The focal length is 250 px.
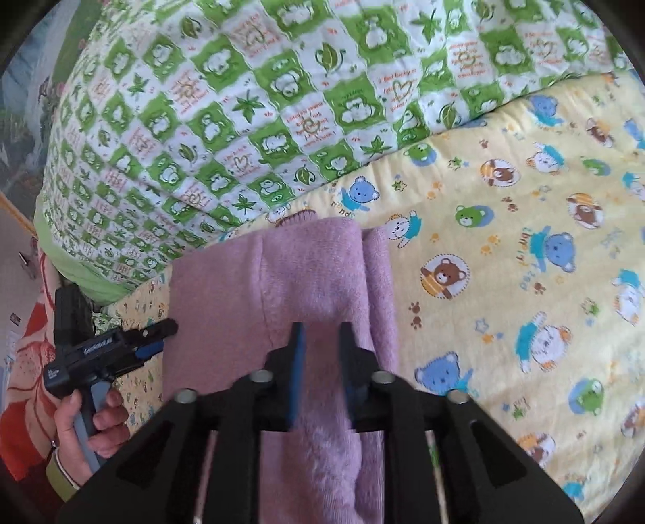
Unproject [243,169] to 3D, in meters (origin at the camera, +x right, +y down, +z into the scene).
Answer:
(-0.075, -0.098, 0.225)

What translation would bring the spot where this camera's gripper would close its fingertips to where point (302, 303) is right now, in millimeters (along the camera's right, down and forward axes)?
(-11, -14, 24)

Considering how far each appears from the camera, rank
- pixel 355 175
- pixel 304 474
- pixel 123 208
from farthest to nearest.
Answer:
pixel 123 208 → pixel 355 175 → pixel 304 474

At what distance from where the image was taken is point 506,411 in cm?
9.4

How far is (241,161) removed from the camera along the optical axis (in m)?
0.217

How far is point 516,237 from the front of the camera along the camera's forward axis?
4.74 inches

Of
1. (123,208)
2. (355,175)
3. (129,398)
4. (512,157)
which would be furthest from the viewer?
(129,398)

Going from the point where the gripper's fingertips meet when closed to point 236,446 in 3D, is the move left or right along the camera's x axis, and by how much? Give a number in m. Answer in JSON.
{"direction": "left", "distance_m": 0.022}

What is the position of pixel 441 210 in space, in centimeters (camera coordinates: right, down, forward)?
(8.9, -4.2, 16.2)

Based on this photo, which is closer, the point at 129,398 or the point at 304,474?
the point at 304,474

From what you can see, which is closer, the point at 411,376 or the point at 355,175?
the point at 411,376

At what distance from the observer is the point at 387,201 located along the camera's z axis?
19.6 cm

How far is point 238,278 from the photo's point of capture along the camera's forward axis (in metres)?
0.196

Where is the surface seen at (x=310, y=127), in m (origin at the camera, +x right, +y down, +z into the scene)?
(-0.008, -0.117, 0.185)

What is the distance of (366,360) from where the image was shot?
0.291 feet

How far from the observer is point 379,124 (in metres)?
0.176

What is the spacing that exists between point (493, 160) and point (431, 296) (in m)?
0.120

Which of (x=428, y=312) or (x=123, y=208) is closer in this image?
(x=428, y=312)

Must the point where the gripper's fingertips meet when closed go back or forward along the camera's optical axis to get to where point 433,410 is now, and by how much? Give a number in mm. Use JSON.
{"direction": "back", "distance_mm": 64}

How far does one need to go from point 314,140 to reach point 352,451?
0.227 metres

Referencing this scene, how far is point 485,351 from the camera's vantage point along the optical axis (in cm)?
11.1

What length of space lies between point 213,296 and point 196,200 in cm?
12.4

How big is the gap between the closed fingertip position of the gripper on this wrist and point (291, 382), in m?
0.052

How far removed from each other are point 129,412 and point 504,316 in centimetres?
66.5

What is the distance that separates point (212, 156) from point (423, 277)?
8.48 inches

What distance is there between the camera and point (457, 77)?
0.134m

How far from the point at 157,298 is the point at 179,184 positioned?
248mm
